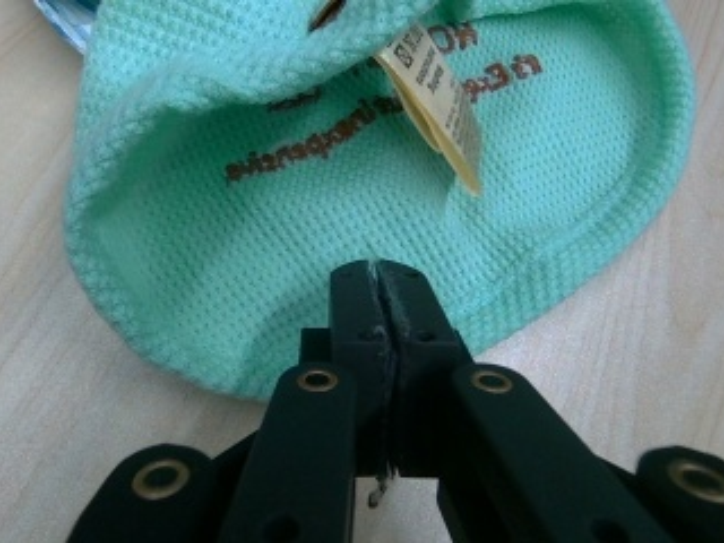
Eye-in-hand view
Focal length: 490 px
Question: Kindly provide the distance between the spot at 661,397 and the mint-green garment at 349,216. Roughly is fine. Answer in a sentence.
Answer: The Euclidean distance from the spot at 661,397 to the mint-green garment at 349,216 measures 0.09 m.

Question: Which one is more in the foreground, the spot at 494,37 or the mint-green garment at 349,216? Answer in a sentence.
Answer: Comparing the spot at 494,37 and the mint-green garment at 349,216, the smaller distance from the camera belongs to the mint-green garment at 349,216.

Question: Which of the spot at 360,521 or the spot at 433,30 is the shorter distance from the camera? Answer in a sentence.
Answer: Of the spot at 360,521 and the spot at 433,30, the one in front from the camera's view is the spot at 360,521.

Question: Given the spot at 623,435 and the spot at 388,283, return the one farther from the camera. Answer in a sentence.
Answer: In this photo, of the spot at 623,435 and the spot at 388,283, the more distant one is the spot at 623,435.

